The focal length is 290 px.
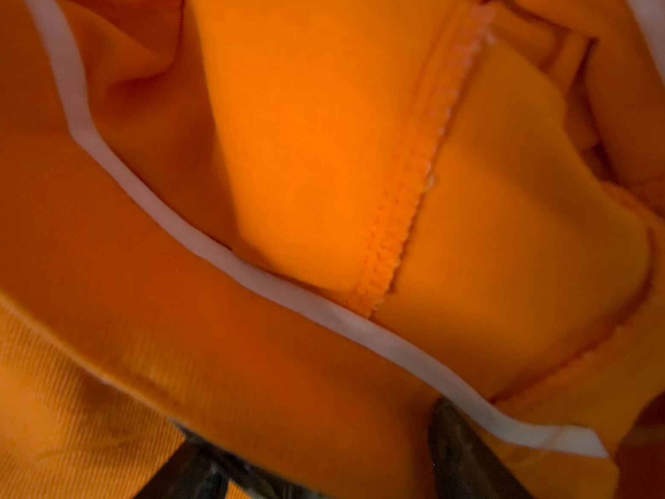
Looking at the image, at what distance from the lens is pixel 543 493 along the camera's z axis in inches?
3.31

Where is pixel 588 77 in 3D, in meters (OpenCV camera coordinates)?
(0.069, -0.043, 0.077)

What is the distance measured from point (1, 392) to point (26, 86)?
87 mm

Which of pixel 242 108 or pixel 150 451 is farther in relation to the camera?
pixel 150 451

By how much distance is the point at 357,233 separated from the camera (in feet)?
0.247

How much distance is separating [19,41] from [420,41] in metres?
0.089

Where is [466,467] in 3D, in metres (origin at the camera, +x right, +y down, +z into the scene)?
(0.033, 0.049, 0.070)

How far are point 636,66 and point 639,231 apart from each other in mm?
39

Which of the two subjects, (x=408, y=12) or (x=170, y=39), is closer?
(x=408, y=12)

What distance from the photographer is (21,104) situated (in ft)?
0.216

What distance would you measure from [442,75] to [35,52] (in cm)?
9.3

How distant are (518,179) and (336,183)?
0.151ft

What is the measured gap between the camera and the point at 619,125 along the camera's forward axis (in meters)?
0.078

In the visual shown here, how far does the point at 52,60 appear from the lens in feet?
0.224

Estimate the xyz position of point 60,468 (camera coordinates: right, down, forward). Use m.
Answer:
(-0.089, 0.066, 0.094)

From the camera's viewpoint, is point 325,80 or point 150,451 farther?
point 150,451

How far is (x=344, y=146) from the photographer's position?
7.1 cm

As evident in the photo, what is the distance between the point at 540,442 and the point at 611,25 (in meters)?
0.105

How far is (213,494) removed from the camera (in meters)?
0.080

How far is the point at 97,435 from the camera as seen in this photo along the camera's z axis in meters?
0.093

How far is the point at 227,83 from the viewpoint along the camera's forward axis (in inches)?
2.76
